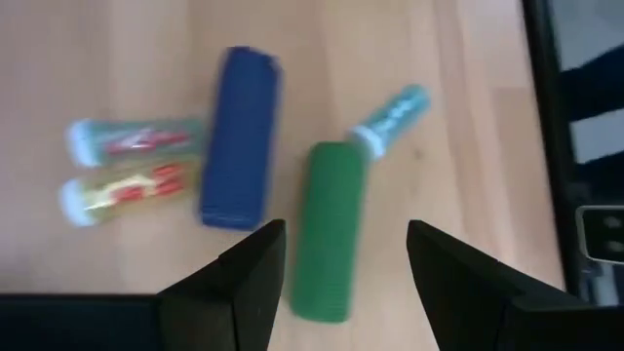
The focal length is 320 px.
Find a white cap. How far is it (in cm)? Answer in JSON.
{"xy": [70, 195], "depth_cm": 17.9}
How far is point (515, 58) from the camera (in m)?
0.291
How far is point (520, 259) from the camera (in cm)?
26.5
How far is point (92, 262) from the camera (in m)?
0.182
